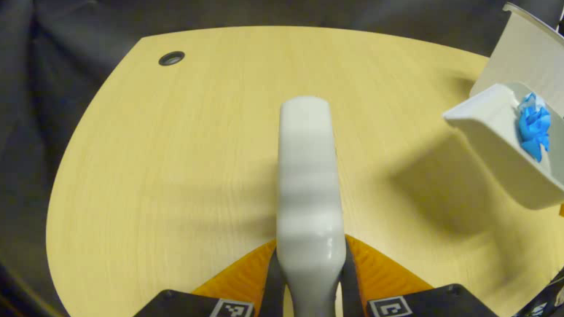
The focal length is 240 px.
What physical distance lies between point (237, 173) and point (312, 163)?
12.9 centimetres

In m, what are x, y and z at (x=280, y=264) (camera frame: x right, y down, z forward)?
(-0.002, 0.066, 0.117)

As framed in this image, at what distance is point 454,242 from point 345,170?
0.165 metres

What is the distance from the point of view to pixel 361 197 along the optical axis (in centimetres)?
23.0

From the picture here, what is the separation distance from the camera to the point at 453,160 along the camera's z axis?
0.837 feet

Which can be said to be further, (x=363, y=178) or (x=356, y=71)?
(x=356, y=71)

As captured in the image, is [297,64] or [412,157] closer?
[412,157]

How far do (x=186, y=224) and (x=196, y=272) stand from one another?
5.5cm

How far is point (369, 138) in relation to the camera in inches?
10.70

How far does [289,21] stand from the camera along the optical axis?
1.535 ft

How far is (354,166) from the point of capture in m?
0.250

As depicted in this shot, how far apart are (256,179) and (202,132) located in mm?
98

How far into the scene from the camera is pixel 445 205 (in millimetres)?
221

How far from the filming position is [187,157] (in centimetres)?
25.2

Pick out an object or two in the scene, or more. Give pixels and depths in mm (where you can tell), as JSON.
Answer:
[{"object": "bin", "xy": [538, 63]}, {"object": "pale broom handle", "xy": [307, 184], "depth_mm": 127}, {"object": "dustpan", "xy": [498, 154]}, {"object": "wooden desktop", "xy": [170, 161], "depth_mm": 249}]

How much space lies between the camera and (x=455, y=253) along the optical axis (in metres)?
0.187

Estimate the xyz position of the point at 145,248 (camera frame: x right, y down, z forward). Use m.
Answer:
(-0.141, 0.106, 0.192)

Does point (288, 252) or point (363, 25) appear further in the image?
point (363, 25)
